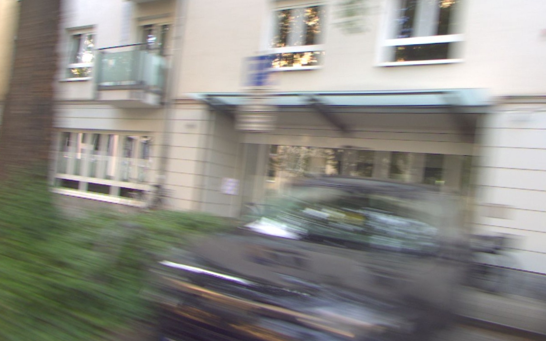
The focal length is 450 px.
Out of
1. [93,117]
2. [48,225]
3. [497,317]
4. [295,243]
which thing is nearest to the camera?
[295,243]

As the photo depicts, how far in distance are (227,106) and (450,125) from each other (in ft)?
16.4

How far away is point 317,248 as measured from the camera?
3.20m

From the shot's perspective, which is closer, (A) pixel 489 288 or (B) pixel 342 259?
(B) pixel 342 259

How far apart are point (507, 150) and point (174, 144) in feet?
25.5

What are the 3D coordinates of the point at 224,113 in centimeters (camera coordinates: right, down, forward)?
(-114, -130, 1091)

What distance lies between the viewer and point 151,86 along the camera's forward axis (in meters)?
11.8

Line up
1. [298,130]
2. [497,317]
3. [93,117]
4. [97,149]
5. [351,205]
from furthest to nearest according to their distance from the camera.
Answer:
[97,149] > [93,117] > [298,130] > [497,317] > [351,205]

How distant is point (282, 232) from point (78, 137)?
45.6ft

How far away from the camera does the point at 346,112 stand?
29.8 feet

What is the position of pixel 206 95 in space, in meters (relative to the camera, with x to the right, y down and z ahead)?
(-1.47, -1.59, 10.21)

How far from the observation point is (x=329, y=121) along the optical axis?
375 inches

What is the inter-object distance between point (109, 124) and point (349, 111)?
7550mm

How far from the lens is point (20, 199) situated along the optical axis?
394 centimetres

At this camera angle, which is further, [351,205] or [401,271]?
[351,205]

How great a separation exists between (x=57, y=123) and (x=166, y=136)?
714cm

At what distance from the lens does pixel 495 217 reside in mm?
7458

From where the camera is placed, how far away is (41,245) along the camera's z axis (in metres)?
4.32

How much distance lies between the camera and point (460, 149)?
30.1ft

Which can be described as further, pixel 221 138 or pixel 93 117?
pixel 93 117

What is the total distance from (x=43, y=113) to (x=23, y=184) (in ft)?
2.27

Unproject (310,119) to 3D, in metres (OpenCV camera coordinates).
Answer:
(0.89, -1.13, 10.56)

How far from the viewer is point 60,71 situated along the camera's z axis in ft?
15.5
